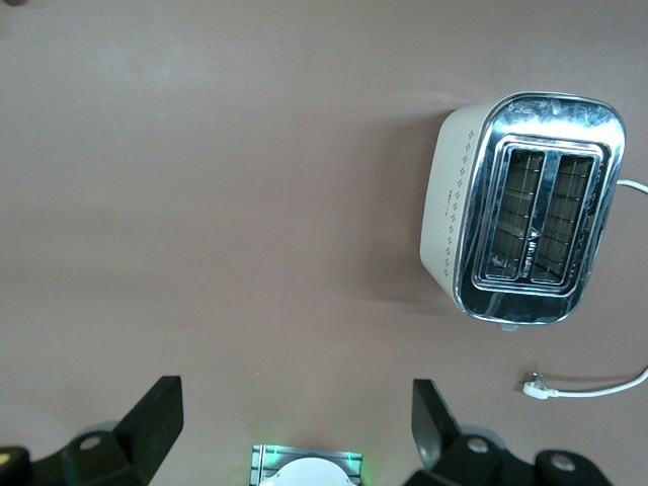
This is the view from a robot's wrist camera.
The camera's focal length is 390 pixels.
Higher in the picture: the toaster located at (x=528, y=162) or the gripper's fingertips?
The toaster located at (x=528, y=162)
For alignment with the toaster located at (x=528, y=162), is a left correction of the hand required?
No
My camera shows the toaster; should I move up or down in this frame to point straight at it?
Up
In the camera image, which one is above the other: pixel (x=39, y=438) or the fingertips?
The fingertips
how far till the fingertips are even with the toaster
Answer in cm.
27.6 centimeters
